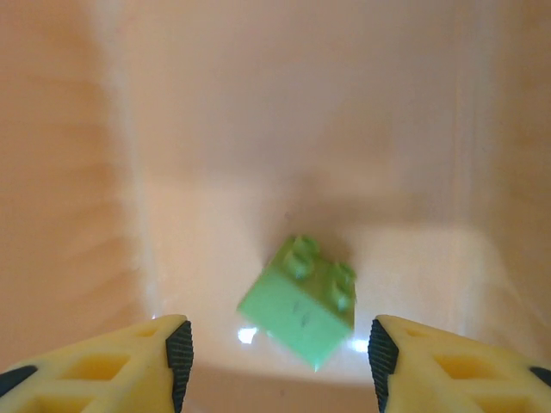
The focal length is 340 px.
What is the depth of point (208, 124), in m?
0.12
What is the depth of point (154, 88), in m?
0.13
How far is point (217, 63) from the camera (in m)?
0.12
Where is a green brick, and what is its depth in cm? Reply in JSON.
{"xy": [301, 300], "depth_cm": 9.7}
